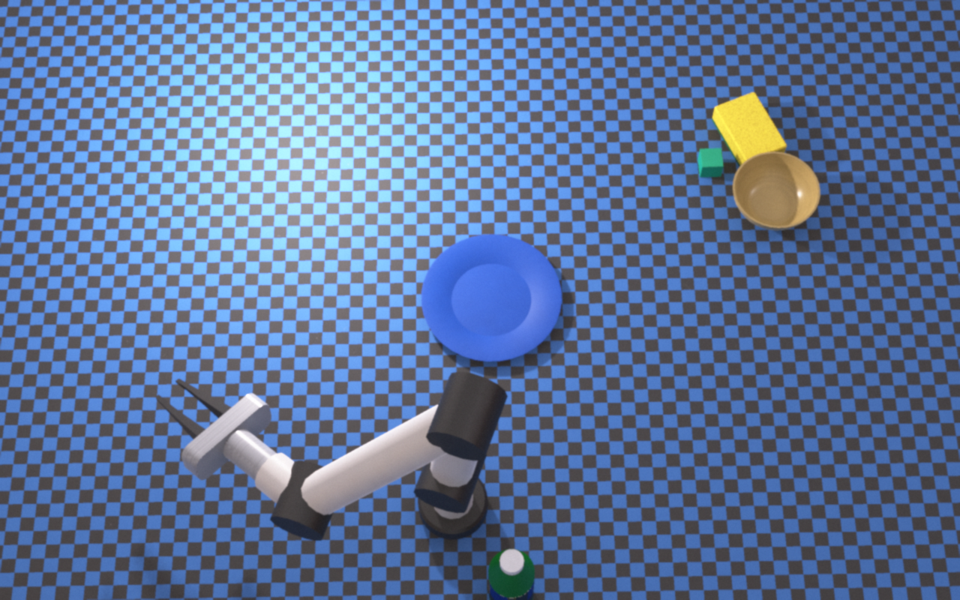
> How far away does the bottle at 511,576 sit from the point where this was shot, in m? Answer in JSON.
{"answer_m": 1.99}
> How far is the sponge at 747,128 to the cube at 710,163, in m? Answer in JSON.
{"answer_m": 0.08}
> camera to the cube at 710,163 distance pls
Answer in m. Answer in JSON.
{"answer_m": 2.38}
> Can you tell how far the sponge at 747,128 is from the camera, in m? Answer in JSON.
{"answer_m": 2.40}
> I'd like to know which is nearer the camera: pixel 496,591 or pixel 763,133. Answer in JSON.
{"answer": "pixel 496,591"}
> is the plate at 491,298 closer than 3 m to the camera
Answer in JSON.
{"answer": true}
